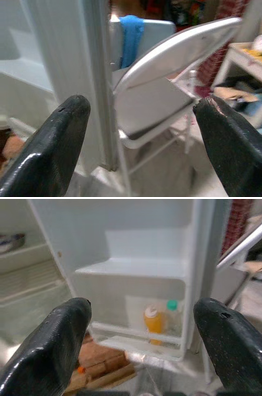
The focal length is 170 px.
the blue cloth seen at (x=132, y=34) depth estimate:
75 cm.
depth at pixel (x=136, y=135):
55 cm.
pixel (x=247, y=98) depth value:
114 cm.
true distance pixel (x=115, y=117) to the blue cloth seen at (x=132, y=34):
46 cm.
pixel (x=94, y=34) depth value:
29 cm.
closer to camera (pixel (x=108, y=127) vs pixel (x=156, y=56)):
Pixel (x=156, y=56).
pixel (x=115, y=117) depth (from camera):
44 cm.
